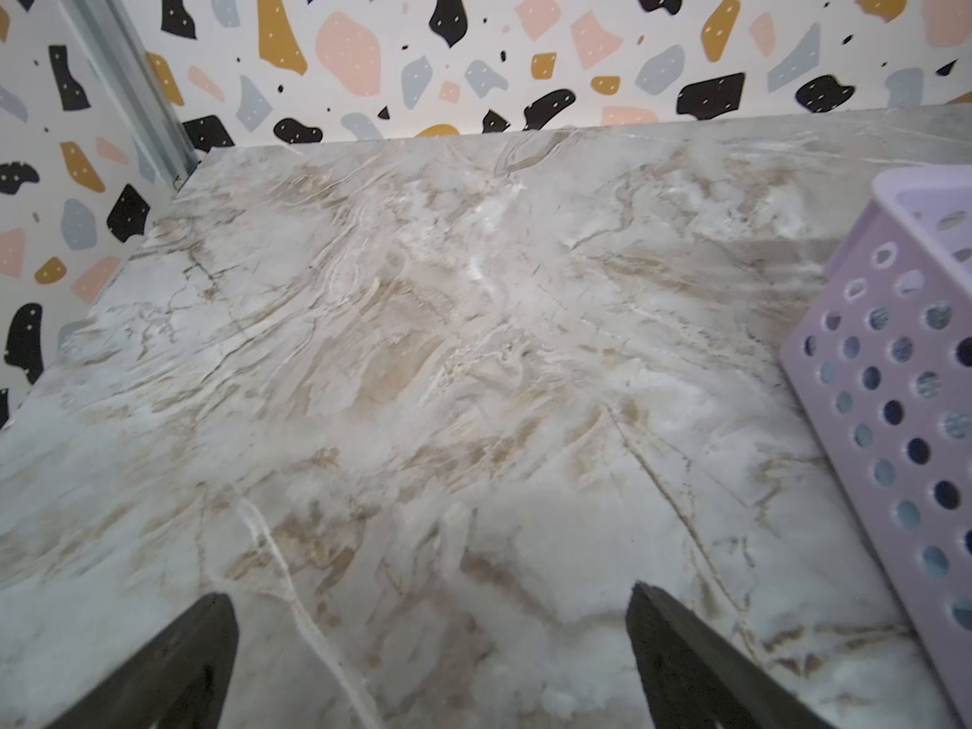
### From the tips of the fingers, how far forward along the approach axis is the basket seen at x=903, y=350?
~6.8 centimetres

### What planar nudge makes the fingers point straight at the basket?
Right 16.4 centimetres / up 3.0 centimetres

